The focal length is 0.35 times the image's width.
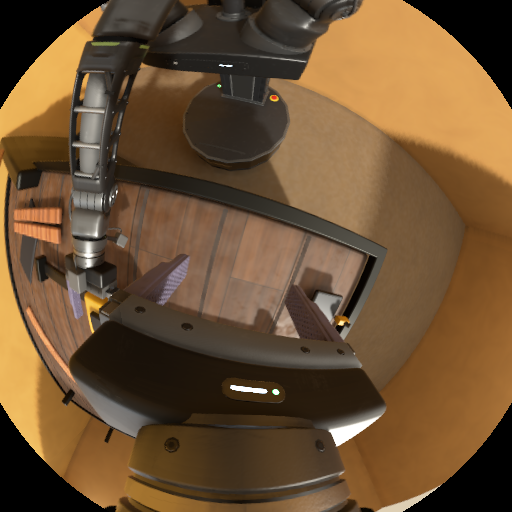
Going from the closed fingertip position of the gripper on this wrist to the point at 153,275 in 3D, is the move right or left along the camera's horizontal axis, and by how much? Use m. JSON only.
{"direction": "left", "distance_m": 0.052}

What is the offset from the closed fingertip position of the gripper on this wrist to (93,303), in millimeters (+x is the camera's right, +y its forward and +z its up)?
(-355, 93, -83)

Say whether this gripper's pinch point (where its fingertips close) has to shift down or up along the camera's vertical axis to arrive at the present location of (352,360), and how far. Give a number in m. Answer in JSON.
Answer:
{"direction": "down", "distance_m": 0.024}

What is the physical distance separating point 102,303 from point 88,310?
69mm

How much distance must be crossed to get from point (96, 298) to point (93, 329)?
8.9 cm

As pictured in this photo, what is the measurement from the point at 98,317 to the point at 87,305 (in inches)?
1.96

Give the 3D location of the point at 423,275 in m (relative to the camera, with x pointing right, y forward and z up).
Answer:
(1.916, 1.383, -0.223)

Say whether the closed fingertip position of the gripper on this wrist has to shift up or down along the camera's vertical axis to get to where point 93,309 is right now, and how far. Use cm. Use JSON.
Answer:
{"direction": "down", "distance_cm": 10.0}

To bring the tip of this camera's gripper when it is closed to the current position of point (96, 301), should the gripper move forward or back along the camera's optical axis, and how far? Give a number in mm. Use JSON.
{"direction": "forward", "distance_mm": 95}

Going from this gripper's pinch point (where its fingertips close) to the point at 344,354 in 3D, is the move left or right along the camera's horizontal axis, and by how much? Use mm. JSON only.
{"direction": "right", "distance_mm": 61}

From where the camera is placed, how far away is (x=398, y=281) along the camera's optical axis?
1.356 m

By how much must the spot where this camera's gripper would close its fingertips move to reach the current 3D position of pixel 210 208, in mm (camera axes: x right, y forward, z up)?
(-76, 168, 124)

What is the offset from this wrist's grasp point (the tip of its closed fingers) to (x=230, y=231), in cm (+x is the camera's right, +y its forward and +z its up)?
(-3.5, 18.3, 7.7)

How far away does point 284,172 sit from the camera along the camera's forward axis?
3.482 feet

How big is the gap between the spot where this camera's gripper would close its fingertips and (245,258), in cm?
20.1

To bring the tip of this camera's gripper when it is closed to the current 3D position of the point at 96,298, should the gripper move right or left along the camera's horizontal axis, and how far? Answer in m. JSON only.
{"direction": "left", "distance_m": 0.348}

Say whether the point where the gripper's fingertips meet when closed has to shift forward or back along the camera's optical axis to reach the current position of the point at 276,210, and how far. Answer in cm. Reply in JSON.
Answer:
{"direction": "forward", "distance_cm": 15.1}

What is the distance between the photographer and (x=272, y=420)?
0.029 metres

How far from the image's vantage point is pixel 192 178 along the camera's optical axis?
12.07 inches

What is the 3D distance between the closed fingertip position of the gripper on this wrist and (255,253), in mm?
202
